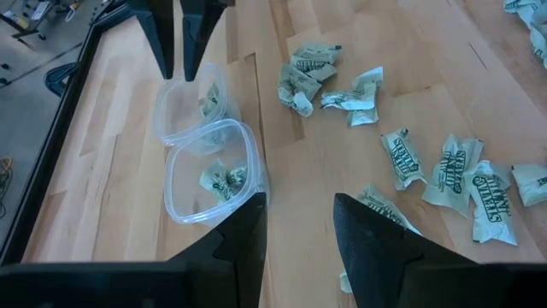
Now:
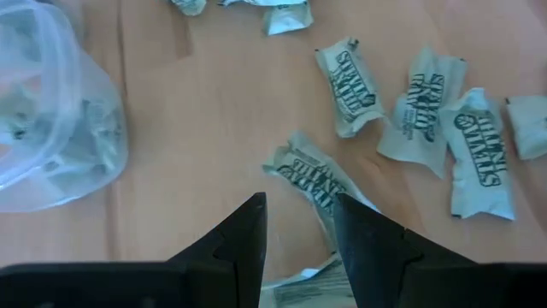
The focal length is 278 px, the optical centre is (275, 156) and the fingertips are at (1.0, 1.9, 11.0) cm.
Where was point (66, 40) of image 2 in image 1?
[251, 142]
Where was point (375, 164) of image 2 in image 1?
[421, 207]
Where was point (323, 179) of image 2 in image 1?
[385, 214]
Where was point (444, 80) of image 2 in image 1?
[465, 155]
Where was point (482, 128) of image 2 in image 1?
[489, 185]
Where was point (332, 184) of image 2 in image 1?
[391, 217]
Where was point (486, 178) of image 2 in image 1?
[492, 216]
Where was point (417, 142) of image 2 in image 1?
[447, 193]
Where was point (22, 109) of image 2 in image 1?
[217, 171]
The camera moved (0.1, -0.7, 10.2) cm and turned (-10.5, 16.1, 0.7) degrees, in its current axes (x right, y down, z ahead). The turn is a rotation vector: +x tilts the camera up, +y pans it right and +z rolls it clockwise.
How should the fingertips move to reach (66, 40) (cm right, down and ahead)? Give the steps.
Match in image 1: (251, 142)
Lens distortion: small
With the camera's turn undone = (251, 142) rotated by (10.5, -16.1, -0.7) degrees = (165, 88)
Shift in x = 165 − 66 = 99 px
Pixels from centre = 165 − 275 = -110 px
Depth = (focal length × move right − pixels from centre × move ahead) / shift = (278 × 0.1 − (-110) × 10.2) / 99 = (27.8 − (-1122)) / 99 = 1149.8 / 99 = 11.6 cm
Right of the camera ≈ -8.9 cm
Down from the camera ≈ -4.9 cm
Offset = (right, down, depth) − fingertips = (-8.9, -4.9, 11.6) − (1.0, 1.9, 11.0) = (-9.9, -6.8, 0.6) cm
Would closing now pinch that exact spot? no
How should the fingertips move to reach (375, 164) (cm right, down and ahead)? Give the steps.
Match in image 1: (421, 207)
Lens distortion: small
With the camera's turn undone = (421, 207) rotated by (10.5, -16.1, -0.7) degrees = (331, 152)
Shift in x = 331 − 375 = -44 px
Pixels from centre = 331 − 275 = 56 px
Depth = (focal length × move right − pixels from centre × move ahead) / shift = (278 × 0.1 − 56 × 10.2) / (-44) = (27.8 − 571.2) / (-44) = -543.4 / (-44) = 12.3 cm
Right of the camera = (x − centre x) × depth / focal length = (375 − 275) × 12.3 / 278 = 4.4 cm
Down from the camera = (y − centre y) × depth / focal length = (164 − 156) × 12.3 / 278 = 0.4 cm
Offset = (right, down, depth) − fingertips = (4.4, 0.4, 12.3) − (1.0, 1.9, 11.0) = (3.4, -1.5, 1.3) cm
Would closing now pinch that exact spot? no
